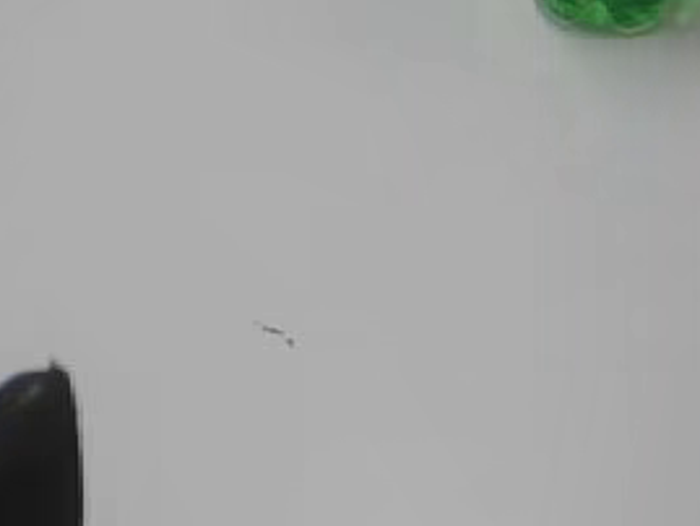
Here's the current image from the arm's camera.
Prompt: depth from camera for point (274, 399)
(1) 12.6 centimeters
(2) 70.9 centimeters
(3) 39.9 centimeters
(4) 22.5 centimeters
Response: 3

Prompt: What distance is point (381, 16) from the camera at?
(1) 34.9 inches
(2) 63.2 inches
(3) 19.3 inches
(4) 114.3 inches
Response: 3

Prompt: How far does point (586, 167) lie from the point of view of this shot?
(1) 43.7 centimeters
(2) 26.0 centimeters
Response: 1

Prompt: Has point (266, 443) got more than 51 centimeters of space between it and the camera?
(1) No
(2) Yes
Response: 1

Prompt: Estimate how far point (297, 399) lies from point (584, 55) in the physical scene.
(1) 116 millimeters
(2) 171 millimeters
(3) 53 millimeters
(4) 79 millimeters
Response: 2

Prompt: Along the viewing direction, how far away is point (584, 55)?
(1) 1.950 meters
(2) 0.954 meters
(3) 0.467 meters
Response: 3

